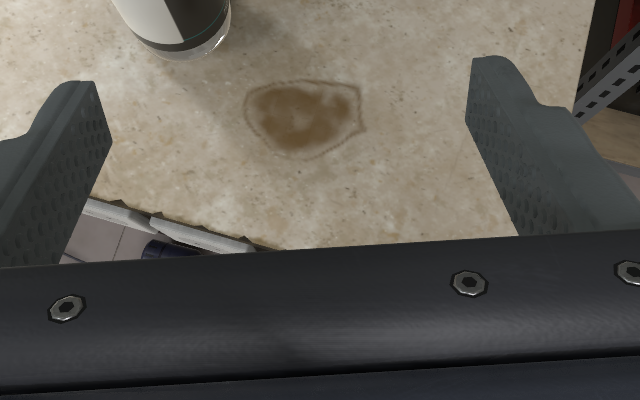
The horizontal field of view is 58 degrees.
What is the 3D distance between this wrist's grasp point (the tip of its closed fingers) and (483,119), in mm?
53

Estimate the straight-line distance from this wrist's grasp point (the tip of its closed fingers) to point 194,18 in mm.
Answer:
251

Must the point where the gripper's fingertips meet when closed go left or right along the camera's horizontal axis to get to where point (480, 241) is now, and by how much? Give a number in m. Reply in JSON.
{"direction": "right", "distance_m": 0.031}

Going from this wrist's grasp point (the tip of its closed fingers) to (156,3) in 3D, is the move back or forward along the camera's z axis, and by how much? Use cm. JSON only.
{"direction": "forward", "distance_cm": 19.2}

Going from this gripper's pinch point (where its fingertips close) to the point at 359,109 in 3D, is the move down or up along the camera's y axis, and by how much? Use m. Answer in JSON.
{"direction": "up", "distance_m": 0.039}

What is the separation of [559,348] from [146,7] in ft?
1.145

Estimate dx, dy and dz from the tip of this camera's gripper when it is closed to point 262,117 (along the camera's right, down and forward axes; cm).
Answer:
(-3.3, -3.3, 26.5)

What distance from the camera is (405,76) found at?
1.423ft

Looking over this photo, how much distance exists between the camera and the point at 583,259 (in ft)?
0.246

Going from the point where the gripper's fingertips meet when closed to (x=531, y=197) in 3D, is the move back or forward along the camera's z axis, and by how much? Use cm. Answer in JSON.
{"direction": "back", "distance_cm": 4.3}

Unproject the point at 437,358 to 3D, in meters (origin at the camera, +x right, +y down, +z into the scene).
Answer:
(0.013, 0.018, 0.065)

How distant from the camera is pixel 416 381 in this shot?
61 millimetres

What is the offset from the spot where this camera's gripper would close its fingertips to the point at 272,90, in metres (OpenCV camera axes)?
(-0.026, -0.054, 0.271)

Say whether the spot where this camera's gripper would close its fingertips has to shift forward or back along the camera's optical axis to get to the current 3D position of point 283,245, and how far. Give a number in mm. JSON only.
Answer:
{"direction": "forward", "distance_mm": 245}

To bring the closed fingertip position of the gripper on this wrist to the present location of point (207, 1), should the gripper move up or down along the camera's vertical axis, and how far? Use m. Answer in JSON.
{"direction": "up", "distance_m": 0.103}

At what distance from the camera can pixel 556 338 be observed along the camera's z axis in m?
0.065

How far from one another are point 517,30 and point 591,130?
62.4 cm

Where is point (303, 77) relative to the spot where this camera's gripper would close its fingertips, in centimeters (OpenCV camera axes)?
(-0.3, -6.4, 27.3)

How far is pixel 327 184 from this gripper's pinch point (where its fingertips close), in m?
0.256
